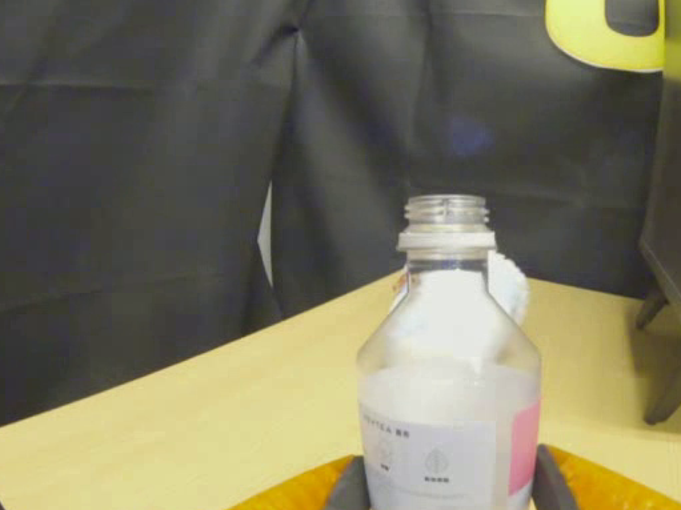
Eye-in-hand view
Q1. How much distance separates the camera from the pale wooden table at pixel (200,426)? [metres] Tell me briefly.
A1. Roughly 0.331 m from the viewpoint.

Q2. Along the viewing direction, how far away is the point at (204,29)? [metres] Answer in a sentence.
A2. I'd estimate 0.712 m.

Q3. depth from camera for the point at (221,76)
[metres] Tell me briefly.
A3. About 0.779 m.

